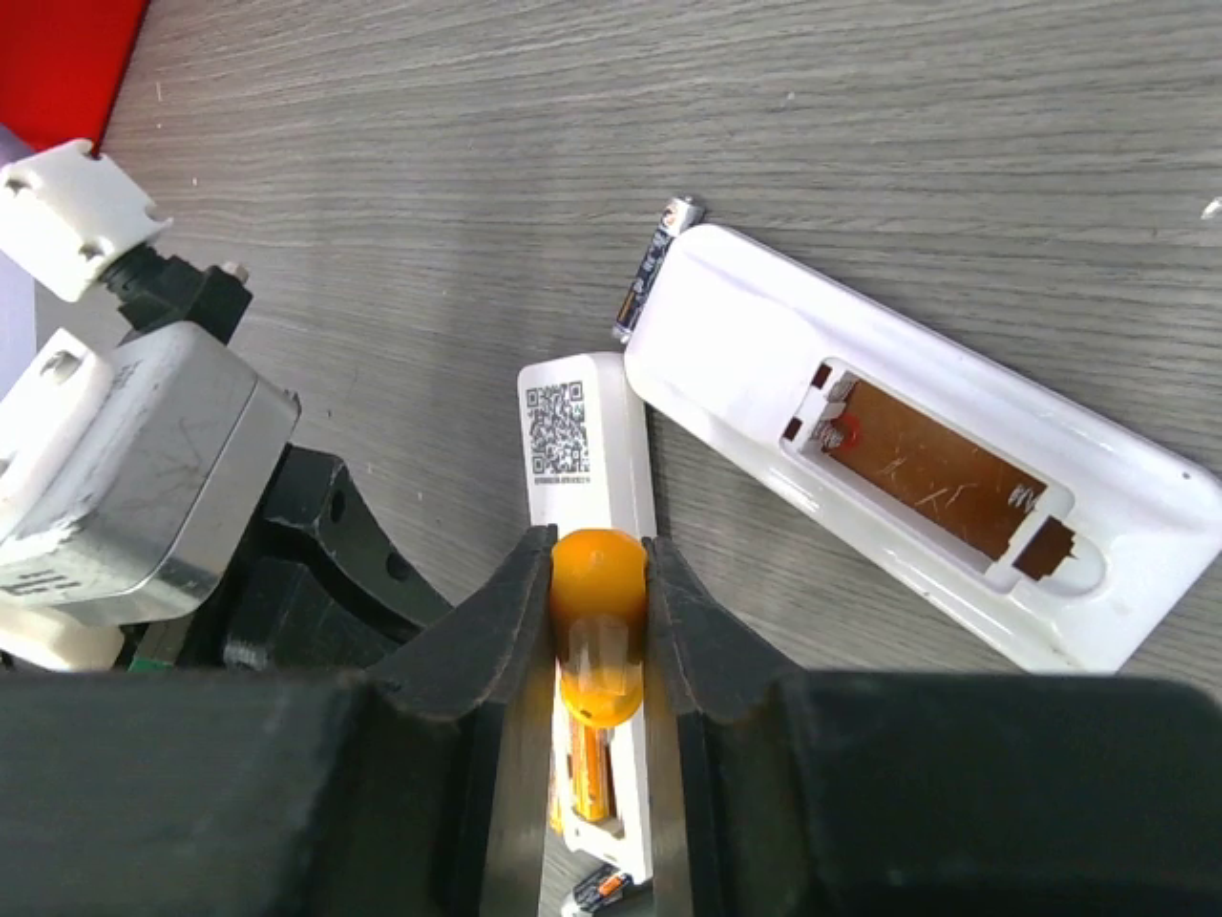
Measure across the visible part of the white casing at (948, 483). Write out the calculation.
Actual span: about 12.8 cm
Endpoints: (638, 324), (1177, 601)
Span in the image = sqrt((1177 - 638)^2 + (601 - 324)^2) = 606 px
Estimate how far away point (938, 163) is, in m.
0.164
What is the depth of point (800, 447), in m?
0.166
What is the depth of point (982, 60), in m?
0.156
